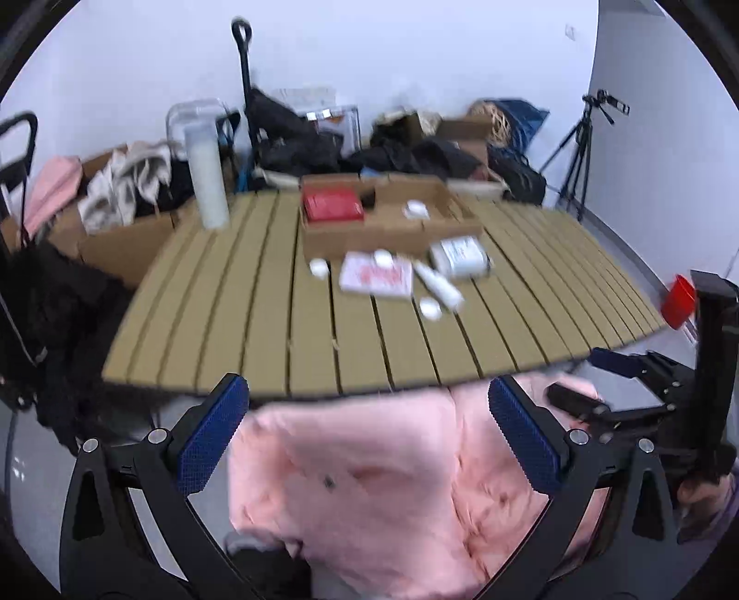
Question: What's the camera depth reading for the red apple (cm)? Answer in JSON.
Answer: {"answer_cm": null}

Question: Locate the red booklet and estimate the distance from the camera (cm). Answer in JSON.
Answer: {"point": [331, 205], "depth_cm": 52.2}

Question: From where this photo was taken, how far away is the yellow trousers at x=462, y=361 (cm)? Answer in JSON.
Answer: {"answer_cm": null}

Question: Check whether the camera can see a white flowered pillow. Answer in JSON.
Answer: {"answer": false}

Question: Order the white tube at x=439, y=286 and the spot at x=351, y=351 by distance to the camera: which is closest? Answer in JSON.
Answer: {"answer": "spot at x=351, y=351"}

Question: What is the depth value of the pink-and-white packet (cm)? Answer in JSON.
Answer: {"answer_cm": 41.3}

